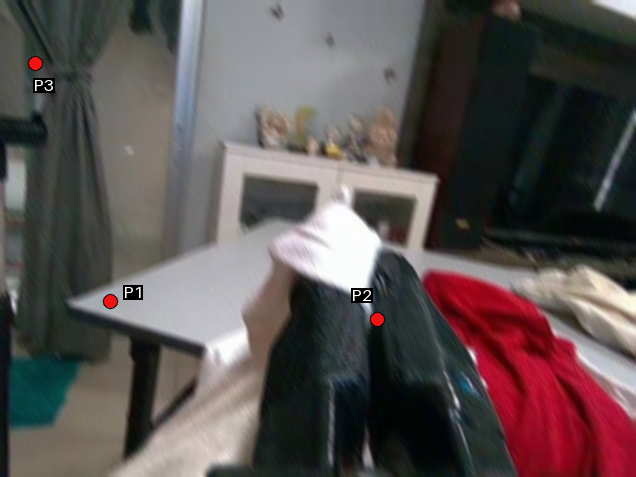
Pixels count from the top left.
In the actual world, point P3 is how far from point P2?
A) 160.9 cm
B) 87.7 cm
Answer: A) 160.9 cm
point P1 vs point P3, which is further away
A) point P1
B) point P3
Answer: B) point P3
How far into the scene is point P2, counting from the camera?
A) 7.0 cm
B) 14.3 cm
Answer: A) 7.0 cm
